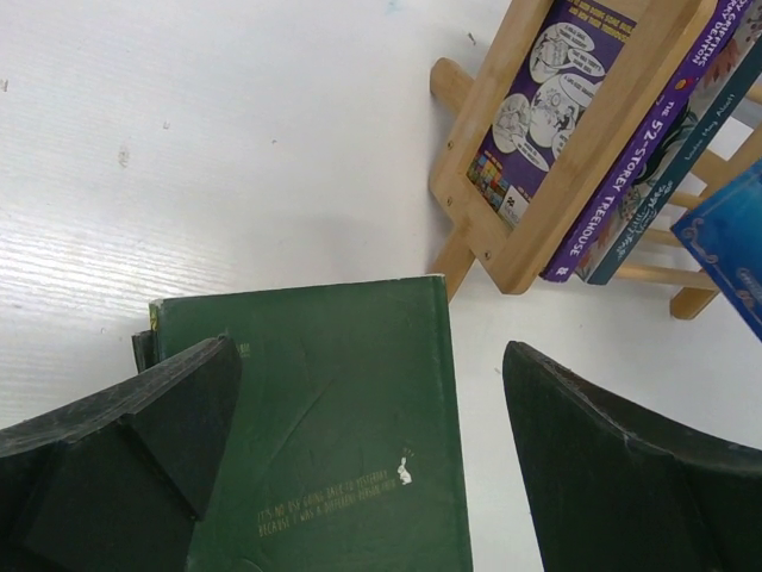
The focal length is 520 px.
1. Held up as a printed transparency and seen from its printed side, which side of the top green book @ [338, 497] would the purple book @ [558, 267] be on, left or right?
Right
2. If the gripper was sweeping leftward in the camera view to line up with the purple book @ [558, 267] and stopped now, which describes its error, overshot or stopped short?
Overshot
